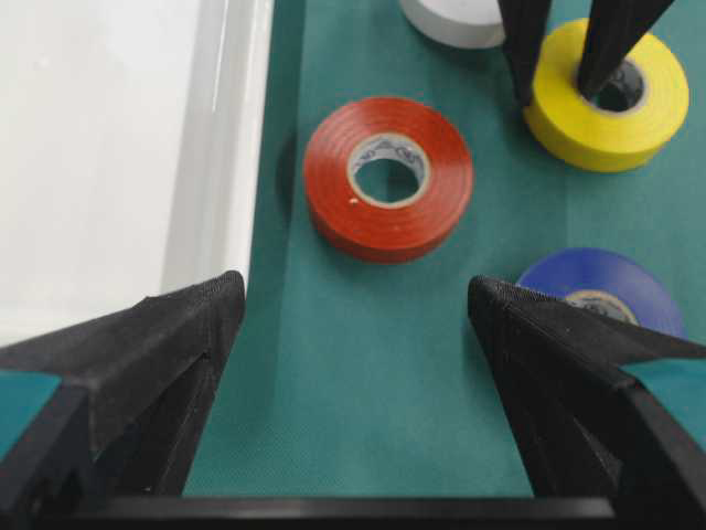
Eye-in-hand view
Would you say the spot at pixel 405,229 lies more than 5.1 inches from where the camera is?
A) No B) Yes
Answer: B
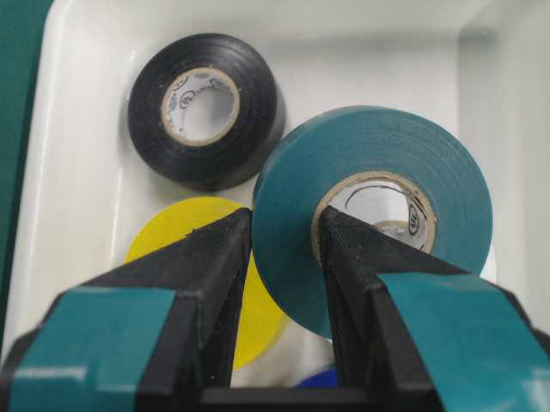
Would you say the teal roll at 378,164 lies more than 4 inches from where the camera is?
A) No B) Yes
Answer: B
